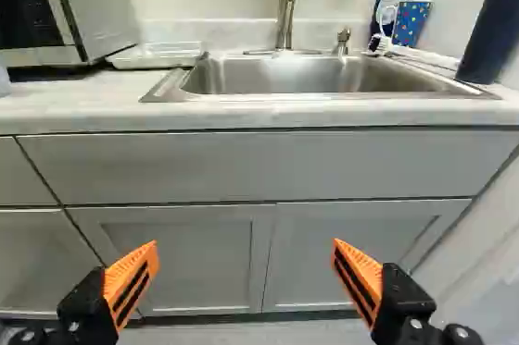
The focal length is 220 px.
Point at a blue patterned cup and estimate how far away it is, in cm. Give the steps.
Location: (412, 11)
Endpoints: (396, 19), (423, 24)
Apparent size = sqrt((423 - 396)**2 + (24 - 19)**2) = 27 px
Actual size ~ 7.9 cm
Distance from the camera = focal length * actual size / apparent size = 220 * 7.9 / 27 = 64.4 cm
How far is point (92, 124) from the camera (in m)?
0.352
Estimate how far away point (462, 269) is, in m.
0.528
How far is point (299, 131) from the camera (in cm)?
37.1
